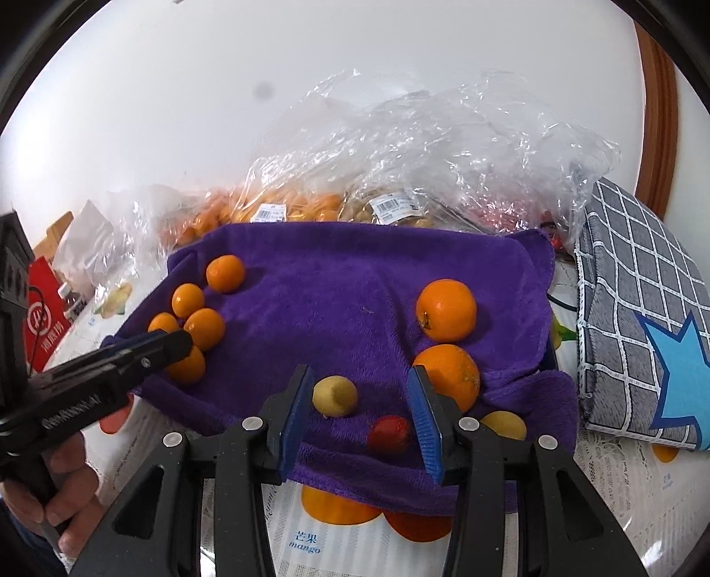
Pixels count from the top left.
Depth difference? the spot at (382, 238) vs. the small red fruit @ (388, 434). 131 mm
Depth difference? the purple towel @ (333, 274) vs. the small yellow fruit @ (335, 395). 111 mm
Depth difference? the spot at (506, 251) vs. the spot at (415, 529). 112 mm
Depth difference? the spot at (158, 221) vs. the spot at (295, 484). 178 mm
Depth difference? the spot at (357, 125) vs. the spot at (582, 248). 116 mm
